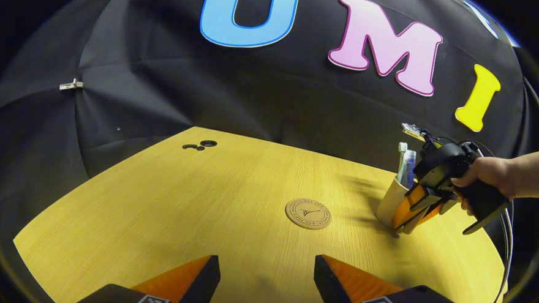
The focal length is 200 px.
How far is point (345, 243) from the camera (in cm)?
27.6
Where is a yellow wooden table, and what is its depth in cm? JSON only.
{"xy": [196, 205], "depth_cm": 30.6}
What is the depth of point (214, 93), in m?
0.541
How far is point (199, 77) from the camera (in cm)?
50.5
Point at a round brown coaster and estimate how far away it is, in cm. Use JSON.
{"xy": [308, 214], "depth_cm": 33.4}
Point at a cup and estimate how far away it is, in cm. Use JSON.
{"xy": [388, 199], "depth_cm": 33.4}
